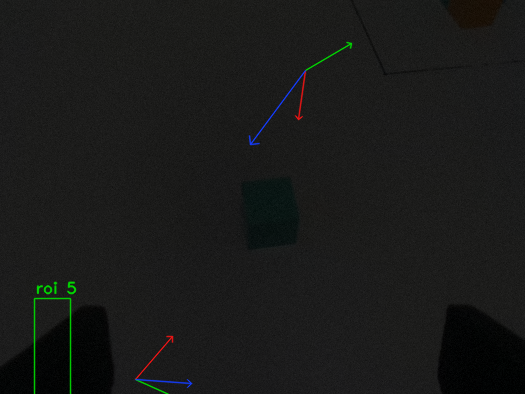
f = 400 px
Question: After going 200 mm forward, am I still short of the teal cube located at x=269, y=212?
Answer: no

